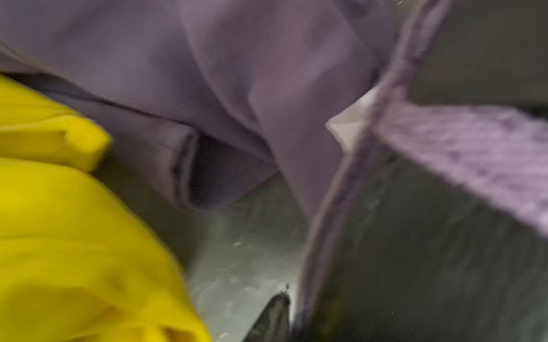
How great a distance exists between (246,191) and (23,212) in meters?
0.11

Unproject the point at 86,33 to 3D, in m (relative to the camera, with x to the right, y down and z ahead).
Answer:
(-0.098, -0.072, 0.216)

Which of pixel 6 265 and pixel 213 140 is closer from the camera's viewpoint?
pixel 6 265

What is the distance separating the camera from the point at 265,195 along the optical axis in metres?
0.26

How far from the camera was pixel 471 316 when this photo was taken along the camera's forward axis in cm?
4.2

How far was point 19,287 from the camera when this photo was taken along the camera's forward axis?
179 mm

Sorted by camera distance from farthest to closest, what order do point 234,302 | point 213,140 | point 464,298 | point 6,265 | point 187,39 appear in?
point 234,302, point 213,140, point 187,39, point 6,265, point 464,298

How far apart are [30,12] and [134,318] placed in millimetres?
152

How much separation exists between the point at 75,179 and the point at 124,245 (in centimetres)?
4.8

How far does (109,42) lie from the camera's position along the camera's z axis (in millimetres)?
216

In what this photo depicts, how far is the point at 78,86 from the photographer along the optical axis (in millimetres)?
222

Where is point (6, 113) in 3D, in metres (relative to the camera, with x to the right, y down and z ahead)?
(-0.144, -0.033, 0.239)

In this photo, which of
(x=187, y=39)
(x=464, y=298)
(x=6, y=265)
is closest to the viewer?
(x=464, y=298)

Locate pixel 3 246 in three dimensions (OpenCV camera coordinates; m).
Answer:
(-0.110, 0.027, 0.191)

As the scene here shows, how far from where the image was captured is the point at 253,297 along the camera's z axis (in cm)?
26.0

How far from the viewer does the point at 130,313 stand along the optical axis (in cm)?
18.4

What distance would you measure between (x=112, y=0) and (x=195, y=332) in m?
0.17

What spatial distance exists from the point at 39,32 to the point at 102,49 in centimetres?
2.9

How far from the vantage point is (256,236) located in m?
0.26

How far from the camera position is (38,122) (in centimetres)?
23.1

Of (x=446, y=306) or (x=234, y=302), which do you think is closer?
(x=446, y=306)

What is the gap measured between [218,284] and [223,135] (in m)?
0.09

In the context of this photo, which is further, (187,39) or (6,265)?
(187,39)
